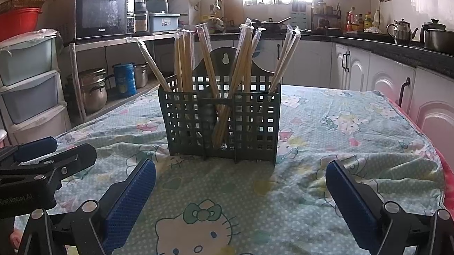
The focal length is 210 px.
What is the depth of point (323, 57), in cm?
163.3
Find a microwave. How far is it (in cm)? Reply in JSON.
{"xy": [81, 13], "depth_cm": 75.1}
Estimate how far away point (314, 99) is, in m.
0.593
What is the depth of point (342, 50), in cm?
130.6
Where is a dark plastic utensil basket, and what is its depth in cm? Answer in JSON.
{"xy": [189, 112], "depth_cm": 30.7}
